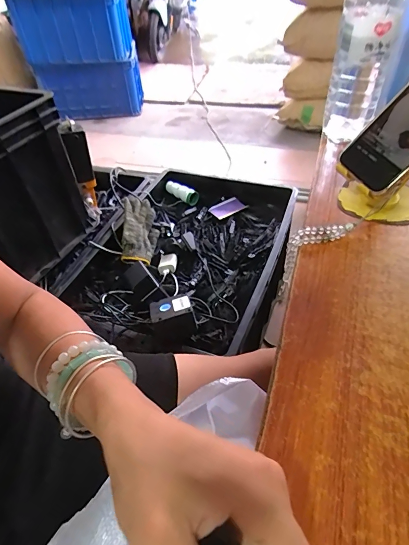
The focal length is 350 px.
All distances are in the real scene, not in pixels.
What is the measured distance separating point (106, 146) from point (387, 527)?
7.066 ft

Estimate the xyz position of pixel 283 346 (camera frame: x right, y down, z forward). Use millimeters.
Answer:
(66, 62, 292)

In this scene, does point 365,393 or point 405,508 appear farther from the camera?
point 365,393

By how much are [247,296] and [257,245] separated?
185 millimetres

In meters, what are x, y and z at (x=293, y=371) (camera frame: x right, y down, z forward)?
(0.070, 0.079, 0.275)

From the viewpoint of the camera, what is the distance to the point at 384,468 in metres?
0.223

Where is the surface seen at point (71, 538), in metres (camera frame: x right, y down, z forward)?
(-0.094, 0.188, 0.239)

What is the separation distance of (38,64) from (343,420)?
2.440 metres

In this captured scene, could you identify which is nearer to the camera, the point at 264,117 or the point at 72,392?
the point at 72,392

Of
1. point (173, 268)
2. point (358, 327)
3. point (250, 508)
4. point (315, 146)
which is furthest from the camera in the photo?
point (315, 146)

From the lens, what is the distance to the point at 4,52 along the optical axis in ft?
7.475

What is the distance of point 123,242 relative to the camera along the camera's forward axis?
32.77 inches

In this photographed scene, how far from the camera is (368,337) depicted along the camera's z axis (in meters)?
0.295

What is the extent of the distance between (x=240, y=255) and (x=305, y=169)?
877mm

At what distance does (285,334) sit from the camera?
301 millimetres

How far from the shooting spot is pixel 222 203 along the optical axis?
41.04 inches

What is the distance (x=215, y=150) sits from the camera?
1882 mm

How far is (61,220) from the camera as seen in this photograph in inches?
31.83

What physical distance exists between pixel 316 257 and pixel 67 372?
0.847 ft

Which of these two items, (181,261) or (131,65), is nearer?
(181,261)

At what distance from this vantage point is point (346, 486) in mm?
216

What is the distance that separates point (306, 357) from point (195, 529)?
17.3 centimetres

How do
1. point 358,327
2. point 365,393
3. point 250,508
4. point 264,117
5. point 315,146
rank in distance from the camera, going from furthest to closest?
point 264,117 → point 315,146 → point 358,327 → point 365,393 → point 250,508
